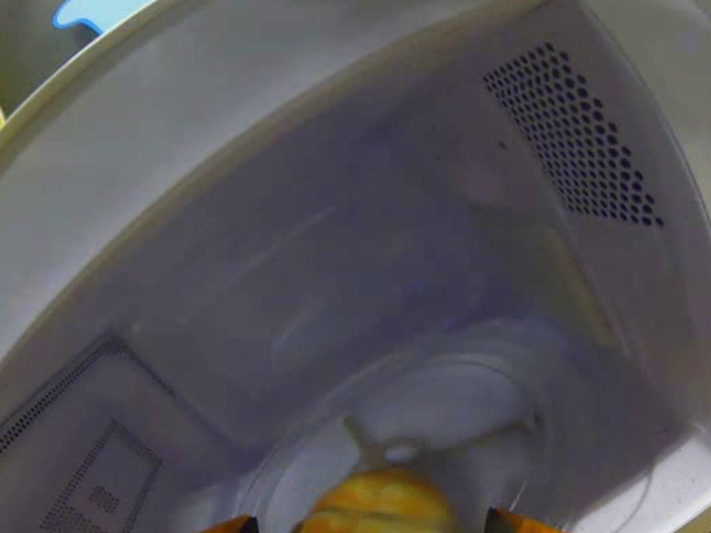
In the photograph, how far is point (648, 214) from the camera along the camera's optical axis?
102mm

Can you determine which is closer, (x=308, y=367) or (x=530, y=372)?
(x=530, y=372)

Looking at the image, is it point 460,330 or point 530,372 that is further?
point 460,330

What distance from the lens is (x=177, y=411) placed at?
0.303 metres

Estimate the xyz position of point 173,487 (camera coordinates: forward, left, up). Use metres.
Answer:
(0.252, 0.128, -0.166)

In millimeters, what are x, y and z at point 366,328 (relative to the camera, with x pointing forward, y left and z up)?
(327, -8, -52)

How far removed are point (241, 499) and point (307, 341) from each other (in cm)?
13.9

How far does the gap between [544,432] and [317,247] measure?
0.196 meters

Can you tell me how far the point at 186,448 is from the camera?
29.1 centimetres

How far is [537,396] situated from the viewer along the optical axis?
196mm

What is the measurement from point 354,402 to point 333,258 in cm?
11.3

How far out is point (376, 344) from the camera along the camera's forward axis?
32.4cm

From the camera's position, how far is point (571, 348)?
0.209 m

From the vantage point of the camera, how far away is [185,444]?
0.293 m

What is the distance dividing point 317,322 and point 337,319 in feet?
0.050

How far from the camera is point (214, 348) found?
0.314 metres

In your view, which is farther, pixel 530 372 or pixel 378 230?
pixel 378 230

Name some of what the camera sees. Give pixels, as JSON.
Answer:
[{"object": "glass turntable", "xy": [524, 410]}]
